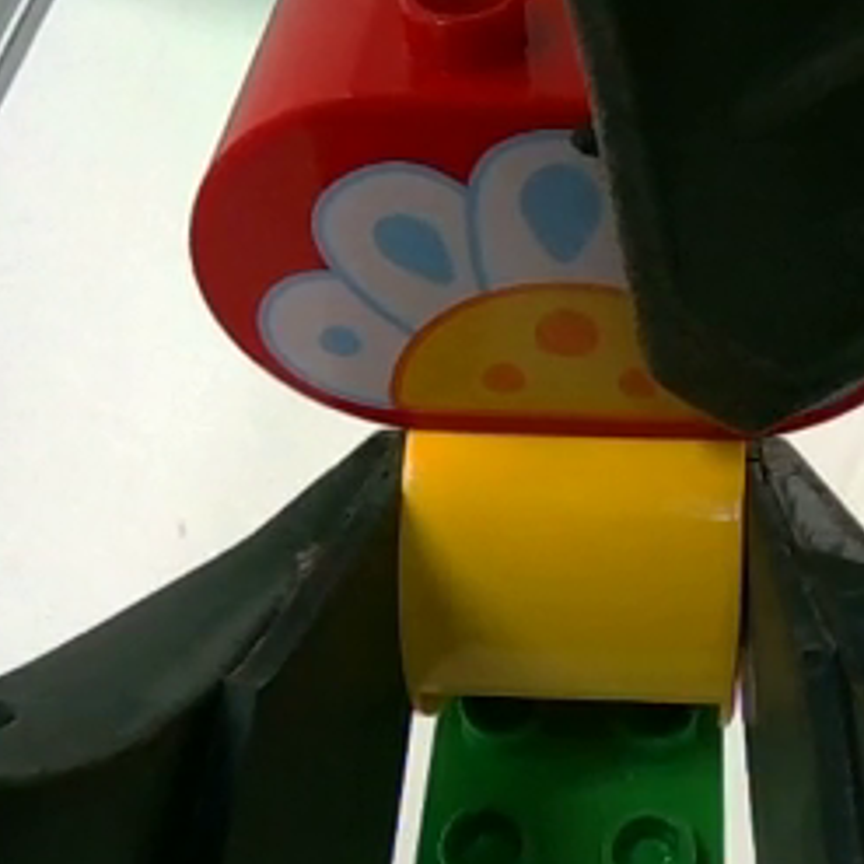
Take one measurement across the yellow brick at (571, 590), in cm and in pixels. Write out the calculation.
Physical span ~ 2.5 cm
Edge pixels: (571, 438), (571, 697)
Span in the image = 697 - 438 = 259 px
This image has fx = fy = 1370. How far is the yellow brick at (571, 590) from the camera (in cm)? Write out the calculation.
Depth = focal length * physical span / span in the image = 1370 * 2.5 / 259 = 13.2 cm
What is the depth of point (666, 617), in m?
0.13
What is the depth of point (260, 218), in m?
0.11
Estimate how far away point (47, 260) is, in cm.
48.3
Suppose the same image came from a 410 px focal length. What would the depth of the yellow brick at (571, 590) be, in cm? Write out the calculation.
Depth = focal length * physical span / span in the image = 410 * 2.5 / 259 = 4.0 cm
